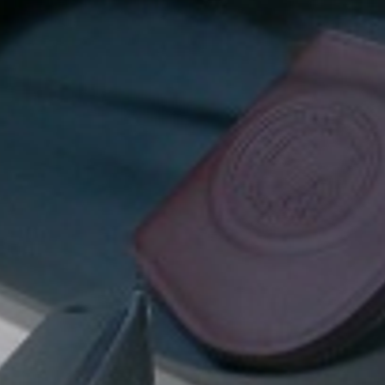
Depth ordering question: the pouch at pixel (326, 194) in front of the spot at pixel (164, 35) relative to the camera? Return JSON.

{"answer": true}

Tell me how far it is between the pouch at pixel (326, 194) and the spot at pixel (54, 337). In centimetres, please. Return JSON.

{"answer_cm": 15.0}

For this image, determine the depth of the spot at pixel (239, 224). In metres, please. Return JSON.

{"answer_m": 0.240}

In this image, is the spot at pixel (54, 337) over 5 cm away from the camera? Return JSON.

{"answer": true}

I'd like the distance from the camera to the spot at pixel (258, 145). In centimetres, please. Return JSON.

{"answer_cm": 25.4}

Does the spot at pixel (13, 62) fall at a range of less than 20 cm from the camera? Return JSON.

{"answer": false}

